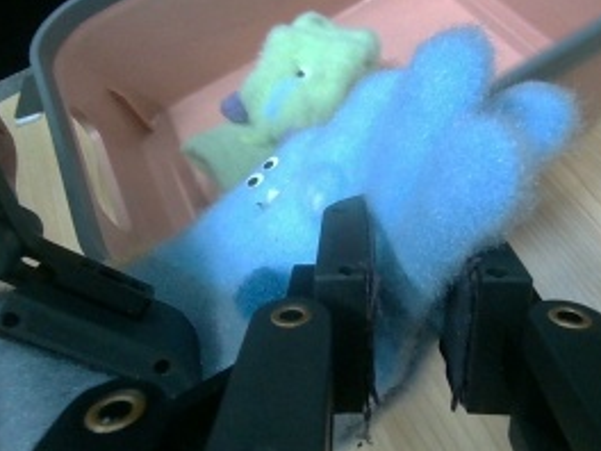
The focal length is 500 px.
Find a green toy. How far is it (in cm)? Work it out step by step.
Pixel: (317, 55)
Endpoints: (208, 175), (341, 28)
Size in pixels = √((341 − 208)² + (175 − 28)²) = 198 px
True size ≈ 10.3 cm
Depth = focal length × true size ÷ size in pixels = 500 × 10.3 ÷ 198 = 26.0 cm
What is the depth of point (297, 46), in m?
0.266
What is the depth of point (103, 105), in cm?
28.6
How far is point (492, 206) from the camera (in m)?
0.081
